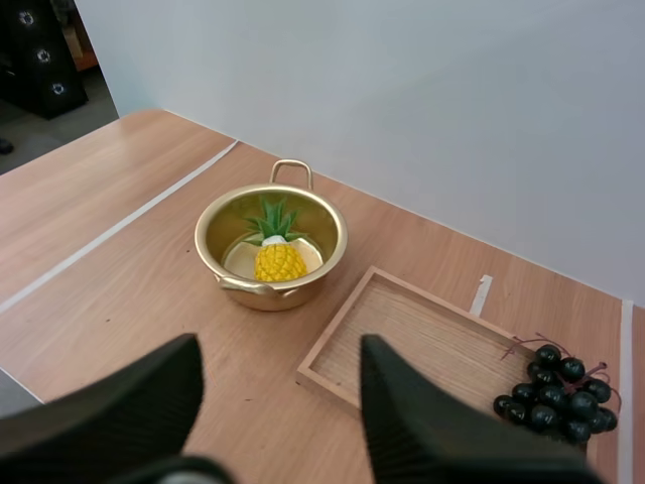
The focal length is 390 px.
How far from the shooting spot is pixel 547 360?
364mm

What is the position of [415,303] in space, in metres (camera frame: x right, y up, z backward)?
(0.105, -0.066, -0.452)

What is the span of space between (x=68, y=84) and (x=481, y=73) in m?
2.249

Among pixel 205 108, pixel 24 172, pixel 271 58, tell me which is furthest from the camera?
pixel 205 108

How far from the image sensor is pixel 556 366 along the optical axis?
362mm

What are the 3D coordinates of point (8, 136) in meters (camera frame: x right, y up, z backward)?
(-1.509, 0.522, -1.845)

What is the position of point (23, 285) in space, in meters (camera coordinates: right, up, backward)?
(-0.342, -0.045, -0.438)

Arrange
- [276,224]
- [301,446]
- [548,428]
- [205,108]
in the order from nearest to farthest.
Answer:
[548,428]
[301,446]
[276,224]
[205,108]

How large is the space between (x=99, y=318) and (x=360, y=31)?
17.13 inches

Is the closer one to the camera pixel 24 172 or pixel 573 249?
pixel 573 249

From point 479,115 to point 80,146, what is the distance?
0.603 metres

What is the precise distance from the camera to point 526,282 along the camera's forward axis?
0.498 metres

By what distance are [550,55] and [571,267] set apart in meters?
0.266

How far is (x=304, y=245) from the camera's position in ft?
1.633

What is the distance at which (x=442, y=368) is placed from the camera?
39.7 centimetres

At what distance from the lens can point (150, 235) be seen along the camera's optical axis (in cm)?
50.8

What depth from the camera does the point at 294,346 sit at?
1.355 ft

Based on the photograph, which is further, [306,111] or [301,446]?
[306,111]

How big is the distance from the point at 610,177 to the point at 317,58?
0.367 metres

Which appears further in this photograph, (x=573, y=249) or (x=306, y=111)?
(x=306, y=111)

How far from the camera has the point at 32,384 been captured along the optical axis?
0.364 metres

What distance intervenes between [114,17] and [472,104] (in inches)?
23.39

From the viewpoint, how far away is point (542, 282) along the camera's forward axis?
50.0cm
